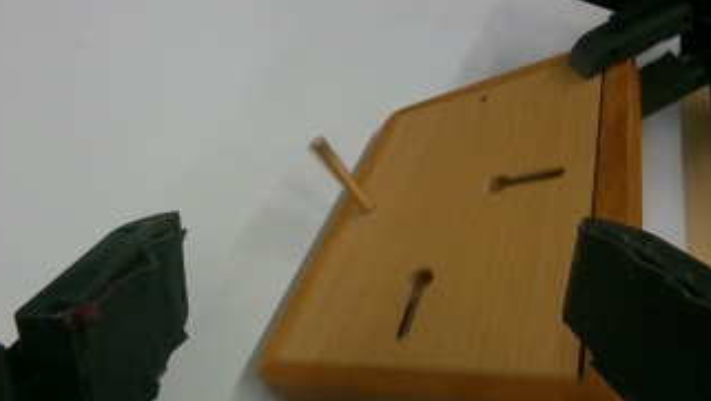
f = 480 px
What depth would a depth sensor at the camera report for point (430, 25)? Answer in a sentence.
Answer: It's 37.8 centimeters away.
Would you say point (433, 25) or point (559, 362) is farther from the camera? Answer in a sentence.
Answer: The more distant is point (433, 25).
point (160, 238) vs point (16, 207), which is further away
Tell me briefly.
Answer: Point (16, 207), by depth.
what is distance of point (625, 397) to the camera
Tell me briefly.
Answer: 8.0 centimeters.
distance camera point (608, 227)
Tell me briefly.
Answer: Depth: 8.9 centimeters.
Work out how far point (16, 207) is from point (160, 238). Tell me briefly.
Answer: roughly 17.7 centimeters
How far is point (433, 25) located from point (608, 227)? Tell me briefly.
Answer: Estimated: 32.1 centimeters.
